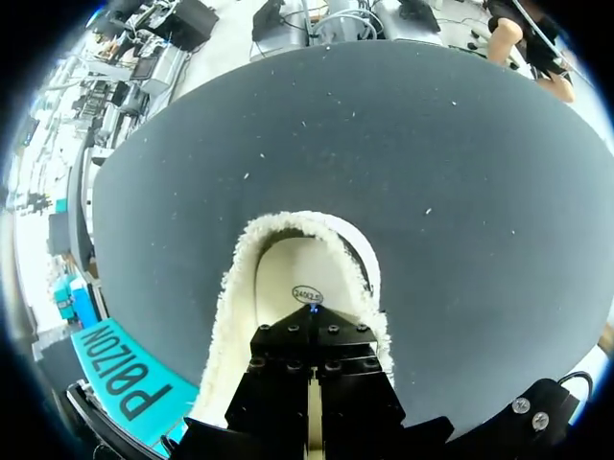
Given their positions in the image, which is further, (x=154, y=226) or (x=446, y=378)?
(x=154, y=226)

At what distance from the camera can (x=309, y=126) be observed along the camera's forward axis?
0.115 meters

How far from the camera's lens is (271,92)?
0.388 ft

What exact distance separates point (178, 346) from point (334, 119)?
288mm

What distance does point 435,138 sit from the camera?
0.095m

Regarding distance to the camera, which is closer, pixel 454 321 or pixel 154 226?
pixel 454 321

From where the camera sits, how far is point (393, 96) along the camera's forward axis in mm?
98

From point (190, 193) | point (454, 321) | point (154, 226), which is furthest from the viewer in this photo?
point (154, 226)

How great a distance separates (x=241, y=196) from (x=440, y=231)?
13.0 cm

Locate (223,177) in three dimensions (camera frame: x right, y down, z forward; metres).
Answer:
(-0.066, -0.043, 0.135)

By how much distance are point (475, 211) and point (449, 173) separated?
1.11 inches

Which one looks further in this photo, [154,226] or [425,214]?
[154,226]

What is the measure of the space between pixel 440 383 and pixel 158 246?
296 mm

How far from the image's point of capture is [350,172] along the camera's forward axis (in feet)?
0.366

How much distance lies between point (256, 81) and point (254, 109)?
1.11 inches

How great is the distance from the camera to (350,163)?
0.111 m

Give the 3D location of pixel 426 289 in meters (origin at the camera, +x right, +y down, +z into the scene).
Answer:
(0.069, 0.033, 0.107)

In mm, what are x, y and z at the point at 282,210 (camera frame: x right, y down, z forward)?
(-19, -16, 125)

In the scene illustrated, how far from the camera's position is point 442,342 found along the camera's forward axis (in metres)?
0.106

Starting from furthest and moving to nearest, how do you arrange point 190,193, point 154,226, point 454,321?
point 154,226
point 190,193
point 454,321

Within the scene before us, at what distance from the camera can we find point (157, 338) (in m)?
0.204

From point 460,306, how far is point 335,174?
0.117m

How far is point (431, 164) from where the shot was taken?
98mm
